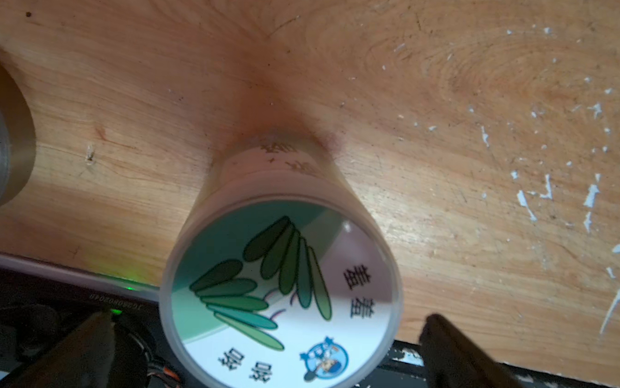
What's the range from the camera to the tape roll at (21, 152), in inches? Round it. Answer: 6in.
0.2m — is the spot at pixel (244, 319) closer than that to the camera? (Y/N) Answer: Y.
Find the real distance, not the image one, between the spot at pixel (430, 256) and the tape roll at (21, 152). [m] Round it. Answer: 0.25m.
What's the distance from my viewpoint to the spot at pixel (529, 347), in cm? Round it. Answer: 26cm.
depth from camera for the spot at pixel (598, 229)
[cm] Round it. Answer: 23cm.
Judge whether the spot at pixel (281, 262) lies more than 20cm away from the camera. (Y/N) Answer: N.
